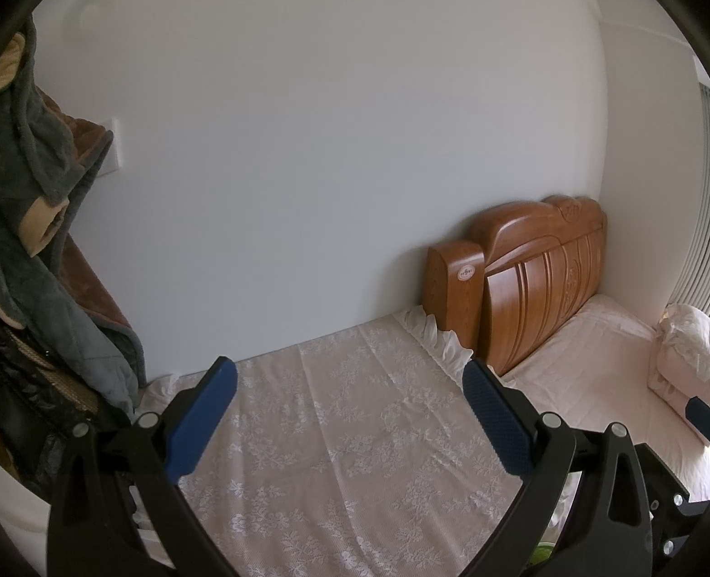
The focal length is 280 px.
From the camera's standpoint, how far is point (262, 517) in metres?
0.296

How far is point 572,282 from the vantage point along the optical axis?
931 mm

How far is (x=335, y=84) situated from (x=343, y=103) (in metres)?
0.042

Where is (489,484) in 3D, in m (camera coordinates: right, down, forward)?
(0.215, 0.309, 0.325)

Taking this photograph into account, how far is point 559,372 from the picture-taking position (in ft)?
2.786

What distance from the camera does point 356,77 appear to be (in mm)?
423

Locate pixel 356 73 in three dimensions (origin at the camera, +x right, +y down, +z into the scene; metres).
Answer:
(0.006, -0.409, 0.419)

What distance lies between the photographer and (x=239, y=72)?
0.334m

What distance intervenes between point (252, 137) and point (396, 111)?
0.294m

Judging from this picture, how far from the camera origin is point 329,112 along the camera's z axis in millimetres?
440

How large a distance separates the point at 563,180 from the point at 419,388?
1046 mm

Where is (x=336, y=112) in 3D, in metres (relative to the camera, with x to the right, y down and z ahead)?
(-0.033, -0.325, 0.445)

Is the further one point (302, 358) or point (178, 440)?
point (302, 358)

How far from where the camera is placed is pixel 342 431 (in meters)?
0.444

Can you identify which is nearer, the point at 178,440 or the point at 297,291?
the point at 178,440

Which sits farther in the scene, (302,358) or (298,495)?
(302,358)

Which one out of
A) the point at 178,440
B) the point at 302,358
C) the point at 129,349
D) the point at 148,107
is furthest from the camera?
the point at 302,358

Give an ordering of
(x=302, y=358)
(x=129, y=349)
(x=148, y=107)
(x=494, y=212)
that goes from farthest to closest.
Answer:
(x=494, y=212)
(x=302, y=358)
(x=129, y=349)
(x=148, y=107)

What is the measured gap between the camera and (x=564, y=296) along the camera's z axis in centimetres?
91.4

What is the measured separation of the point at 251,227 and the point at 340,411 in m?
0.375

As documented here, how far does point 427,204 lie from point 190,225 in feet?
1.667

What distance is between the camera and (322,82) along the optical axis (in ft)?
1.327

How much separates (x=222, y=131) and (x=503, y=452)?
0.515m
